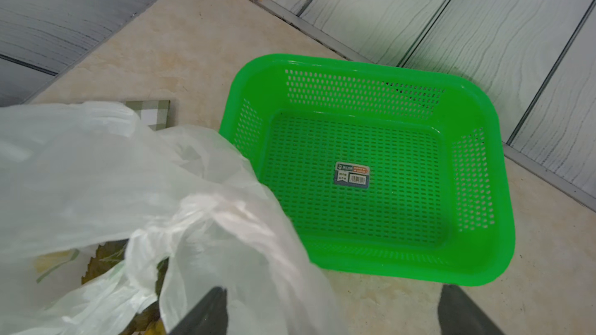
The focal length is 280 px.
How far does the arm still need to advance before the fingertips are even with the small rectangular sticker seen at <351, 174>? About 11.8 inches
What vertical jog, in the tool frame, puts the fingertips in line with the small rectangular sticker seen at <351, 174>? 6.3 inches down
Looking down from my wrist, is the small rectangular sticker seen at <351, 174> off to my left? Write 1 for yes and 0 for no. 0
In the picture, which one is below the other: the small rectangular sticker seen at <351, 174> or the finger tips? The finger tips
